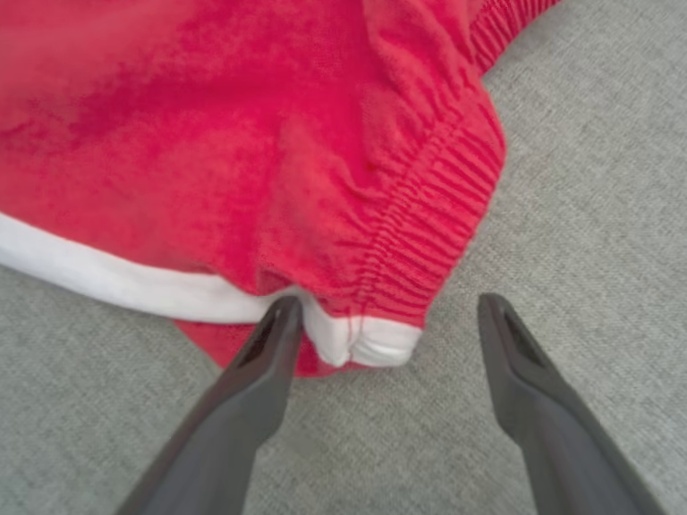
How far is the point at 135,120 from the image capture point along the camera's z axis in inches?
4.86

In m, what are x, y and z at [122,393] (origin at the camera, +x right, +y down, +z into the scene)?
(-0.057, 0.036, 0.117)

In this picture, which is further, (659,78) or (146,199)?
(659,78)

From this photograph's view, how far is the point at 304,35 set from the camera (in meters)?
0.117

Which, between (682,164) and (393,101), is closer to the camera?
(393,101)

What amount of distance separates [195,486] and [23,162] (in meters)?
0.106

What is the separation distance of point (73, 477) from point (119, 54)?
110 mm

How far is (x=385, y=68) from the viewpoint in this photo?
0.330ft

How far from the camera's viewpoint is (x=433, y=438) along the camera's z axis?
11.1 cm

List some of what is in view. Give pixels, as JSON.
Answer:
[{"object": "gathered elastic band", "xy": [434, 212]}]

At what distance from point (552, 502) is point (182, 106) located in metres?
0.124

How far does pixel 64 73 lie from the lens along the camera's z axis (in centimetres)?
12.0

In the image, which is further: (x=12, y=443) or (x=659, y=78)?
(x=659, y=78)

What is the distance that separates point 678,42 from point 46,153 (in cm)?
21.5

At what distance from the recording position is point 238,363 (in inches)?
3.37

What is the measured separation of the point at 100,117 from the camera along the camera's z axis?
0.123m

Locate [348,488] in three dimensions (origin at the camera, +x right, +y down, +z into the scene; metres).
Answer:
(0.001, 0.059, 0.109)

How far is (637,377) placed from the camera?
0.382ft
